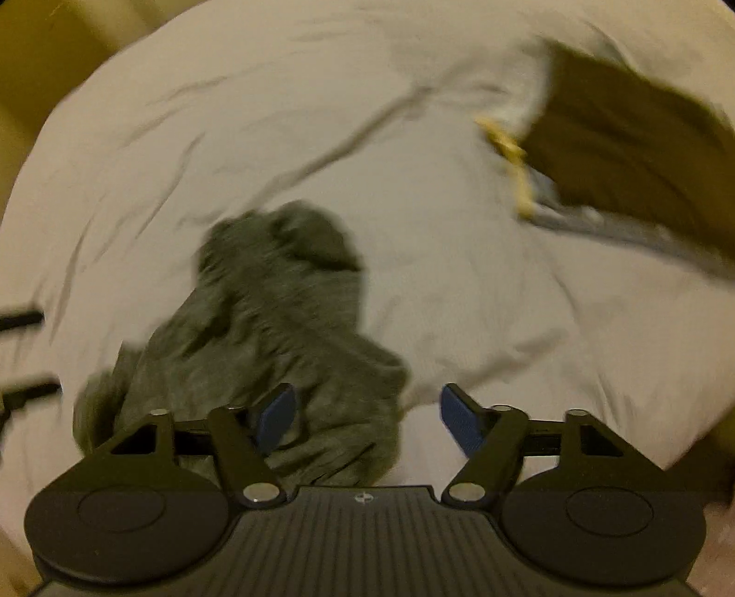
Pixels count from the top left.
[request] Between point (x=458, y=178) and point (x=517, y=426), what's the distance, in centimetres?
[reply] 26.9
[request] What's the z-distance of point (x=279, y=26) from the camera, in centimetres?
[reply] 47.2
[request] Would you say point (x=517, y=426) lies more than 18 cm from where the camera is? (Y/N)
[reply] N
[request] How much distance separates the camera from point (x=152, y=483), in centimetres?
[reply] 4.9
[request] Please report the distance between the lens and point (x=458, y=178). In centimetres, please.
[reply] 29.9
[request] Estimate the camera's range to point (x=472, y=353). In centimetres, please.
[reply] 24.1
